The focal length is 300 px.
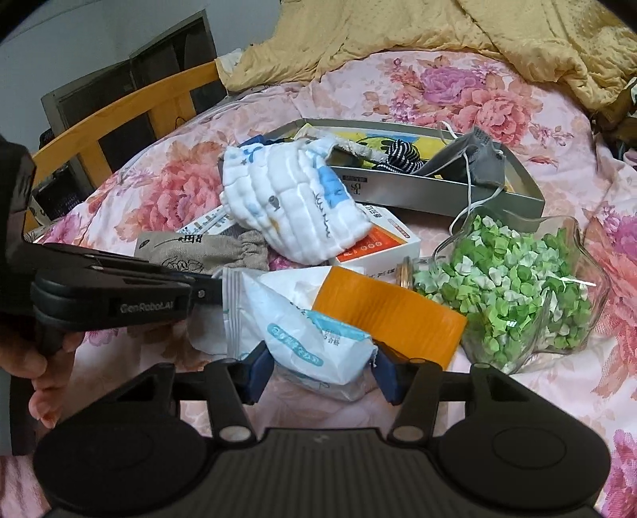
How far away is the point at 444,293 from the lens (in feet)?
0.649

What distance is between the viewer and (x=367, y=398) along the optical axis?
0.172 m

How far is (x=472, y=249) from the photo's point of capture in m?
0.213

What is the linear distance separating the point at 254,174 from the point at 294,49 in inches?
29.25

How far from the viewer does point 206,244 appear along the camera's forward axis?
23.2 centimetres

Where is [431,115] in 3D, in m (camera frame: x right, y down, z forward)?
(0.204, -0.301, 0.467)

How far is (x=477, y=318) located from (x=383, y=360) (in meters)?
0.105

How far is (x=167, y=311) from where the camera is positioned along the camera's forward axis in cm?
13.3

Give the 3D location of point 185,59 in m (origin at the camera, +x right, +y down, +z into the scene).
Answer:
(-0.836, -1.327, 1.292)

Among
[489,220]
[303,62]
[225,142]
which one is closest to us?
[489,220]

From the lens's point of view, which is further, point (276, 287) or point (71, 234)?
point (71, 234)

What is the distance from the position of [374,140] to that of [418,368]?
436 millimetres

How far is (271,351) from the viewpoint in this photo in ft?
0.419

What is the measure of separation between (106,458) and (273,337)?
95mm

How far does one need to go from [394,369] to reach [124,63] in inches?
94.51

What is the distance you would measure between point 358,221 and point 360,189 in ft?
0.217

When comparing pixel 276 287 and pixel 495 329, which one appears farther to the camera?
pixel 276 287

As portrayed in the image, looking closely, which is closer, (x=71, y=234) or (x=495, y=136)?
(x=71, y=234)

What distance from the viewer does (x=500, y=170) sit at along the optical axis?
0.208m

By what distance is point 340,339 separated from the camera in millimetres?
130

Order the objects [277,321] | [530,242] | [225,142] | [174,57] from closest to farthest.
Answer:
1. [277,321]
2. [530,242]
3. [225,142]
4. [174,57]

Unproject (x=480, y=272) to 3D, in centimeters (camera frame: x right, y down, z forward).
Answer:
(11.8, -0.3, 19.8)

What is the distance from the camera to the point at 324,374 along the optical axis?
12.5 cm
